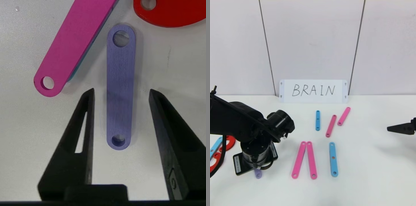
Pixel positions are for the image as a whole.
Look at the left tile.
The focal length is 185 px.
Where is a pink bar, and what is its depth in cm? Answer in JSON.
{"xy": [75, 42], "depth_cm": 11.6}
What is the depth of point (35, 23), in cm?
12.5
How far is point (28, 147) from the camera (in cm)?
15.8
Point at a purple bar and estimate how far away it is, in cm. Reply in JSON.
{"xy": [120, 85], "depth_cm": 12.7}
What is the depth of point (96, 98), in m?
0.137
